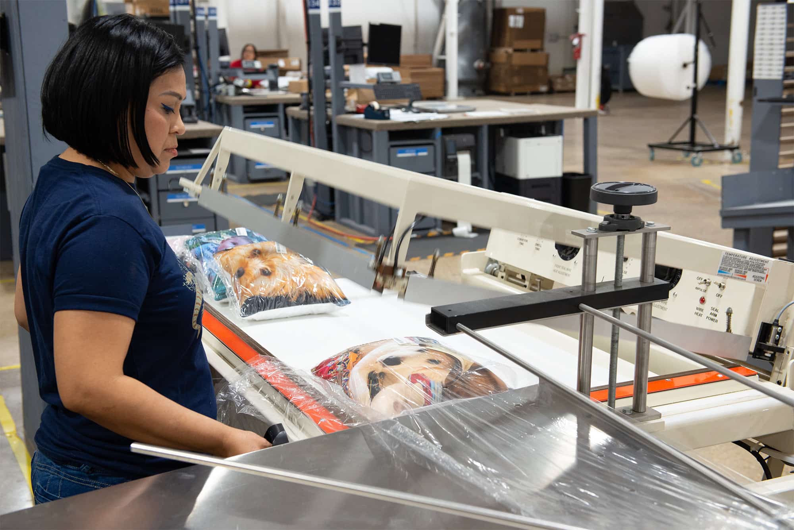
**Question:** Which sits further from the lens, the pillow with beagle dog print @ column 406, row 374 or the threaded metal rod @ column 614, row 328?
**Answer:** the pillow with beagle dog print

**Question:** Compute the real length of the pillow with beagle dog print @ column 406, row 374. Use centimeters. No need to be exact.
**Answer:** approx. 42 cm

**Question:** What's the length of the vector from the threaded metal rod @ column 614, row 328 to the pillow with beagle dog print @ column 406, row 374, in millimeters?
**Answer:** approx. 551 mm

